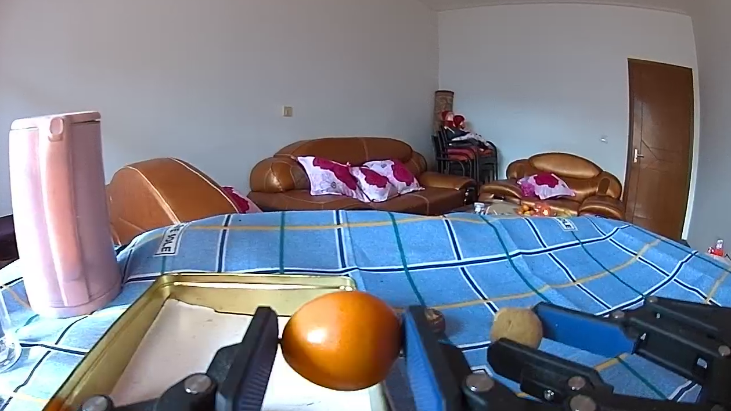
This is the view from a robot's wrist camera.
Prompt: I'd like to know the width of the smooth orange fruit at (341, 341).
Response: Roughly 3.5 cm.

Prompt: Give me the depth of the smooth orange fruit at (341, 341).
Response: Roughly 10.4 cm.

